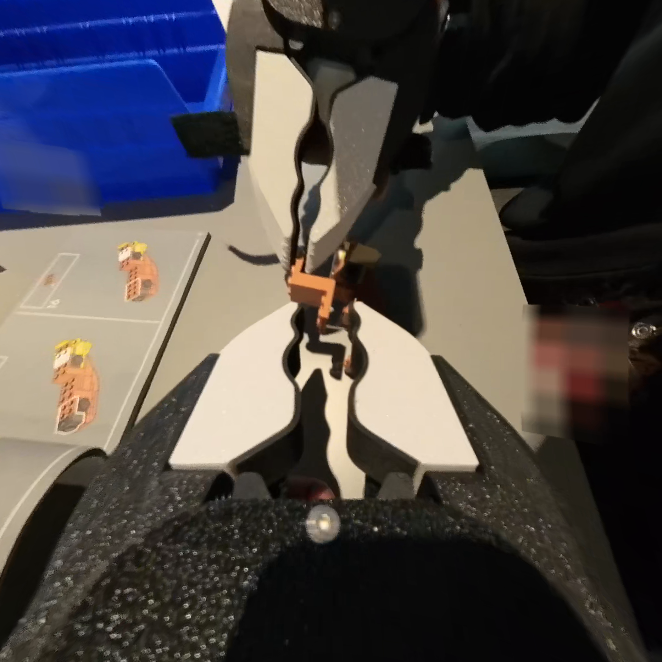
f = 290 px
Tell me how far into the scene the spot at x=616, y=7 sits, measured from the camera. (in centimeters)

21 centimeters.

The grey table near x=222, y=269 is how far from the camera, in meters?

0.23 meters.

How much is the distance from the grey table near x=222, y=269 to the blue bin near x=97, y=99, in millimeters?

139 millimeters.

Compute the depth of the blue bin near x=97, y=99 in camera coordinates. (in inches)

8 inches.

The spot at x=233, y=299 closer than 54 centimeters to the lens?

Yep.

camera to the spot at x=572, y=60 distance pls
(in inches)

9 inches.

